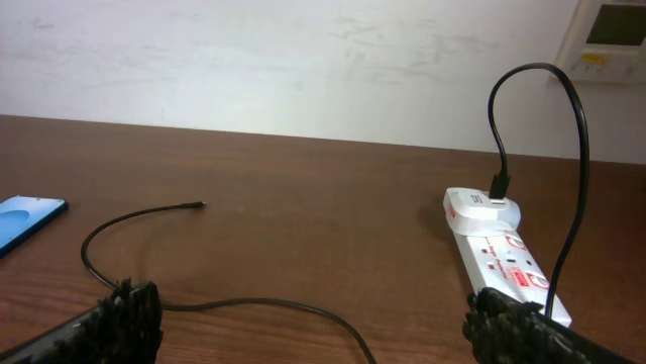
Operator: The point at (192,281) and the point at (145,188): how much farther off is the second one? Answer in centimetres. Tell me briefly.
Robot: The extra depth of the point at (145,188) over the point at (192,281) is 13.7 centimeters.
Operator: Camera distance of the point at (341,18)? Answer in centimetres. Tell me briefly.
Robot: The distance from the camera to the point at (341,18) is 52.2 centimeters.
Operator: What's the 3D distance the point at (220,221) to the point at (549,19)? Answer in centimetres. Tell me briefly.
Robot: From the point at (220,221) to the point at (549,19) it is 56.8 centimeters.
